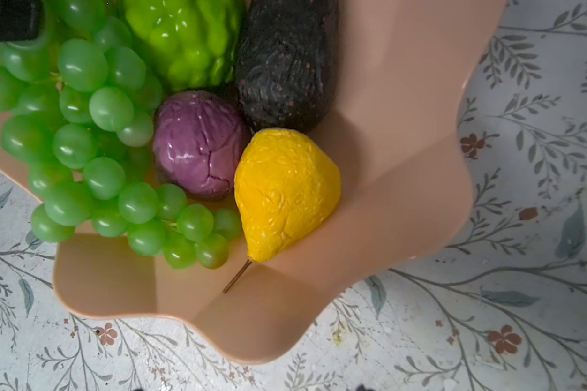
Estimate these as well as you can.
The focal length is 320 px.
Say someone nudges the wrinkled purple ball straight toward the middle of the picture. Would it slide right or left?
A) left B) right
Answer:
B
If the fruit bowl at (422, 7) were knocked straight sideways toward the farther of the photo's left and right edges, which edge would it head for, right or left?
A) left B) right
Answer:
A
